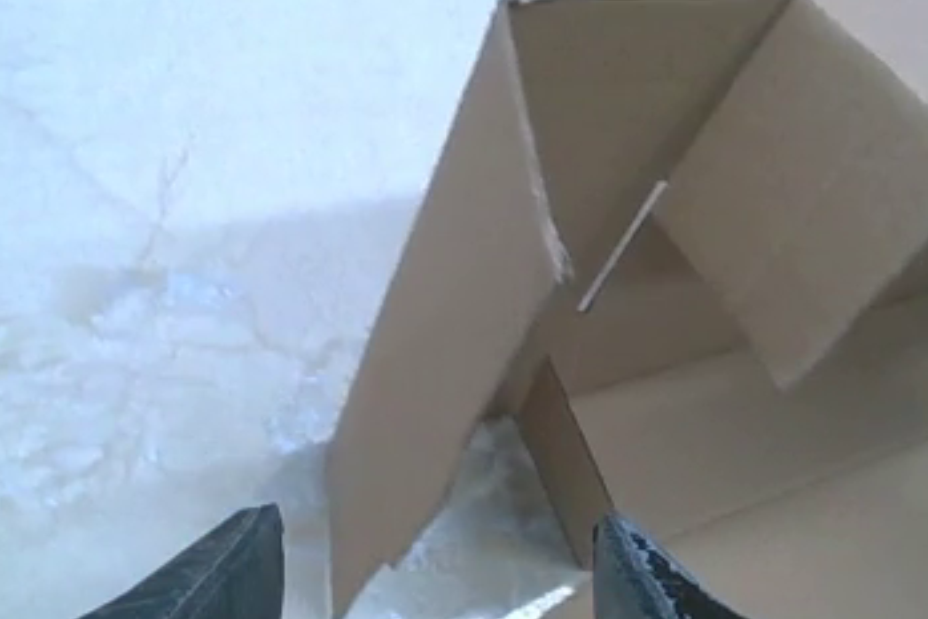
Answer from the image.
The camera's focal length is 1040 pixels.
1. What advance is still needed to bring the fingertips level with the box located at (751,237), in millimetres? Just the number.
87
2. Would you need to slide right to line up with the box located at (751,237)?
yes
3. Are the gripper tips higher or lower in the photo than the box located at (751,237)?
lower
